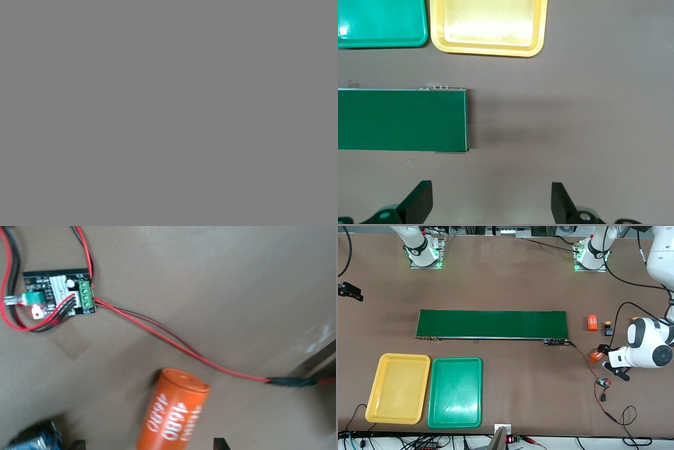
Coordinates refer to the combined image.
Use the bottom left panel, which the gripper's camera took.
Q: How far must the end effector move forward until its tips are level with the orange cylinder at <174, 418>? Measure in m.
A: 0.018 m
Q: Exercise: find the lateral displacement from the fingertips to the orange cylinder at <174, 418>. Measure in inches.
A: right 0.7 in
